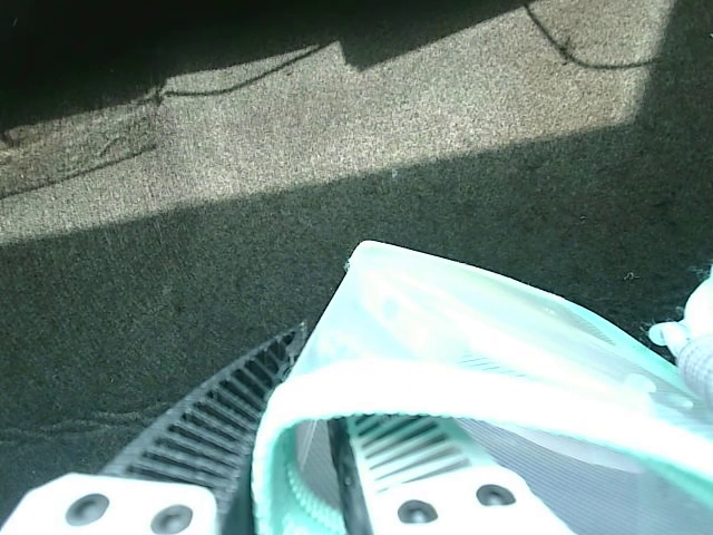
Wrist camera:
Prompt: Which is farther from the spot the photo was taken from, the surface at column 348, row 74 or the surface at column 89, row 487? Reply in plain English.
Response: I think the surface at column 348, row 74.

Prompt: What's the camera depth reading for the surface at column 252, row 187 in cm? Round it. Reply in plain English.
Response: It's roughly 26 cm from the lens.

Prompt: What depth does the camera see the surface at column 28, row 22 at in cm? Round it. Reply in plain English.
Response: Depth: 27 cm.

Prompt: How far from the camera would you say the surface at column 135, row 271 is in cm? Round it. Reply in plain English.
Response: Around 27 cm.

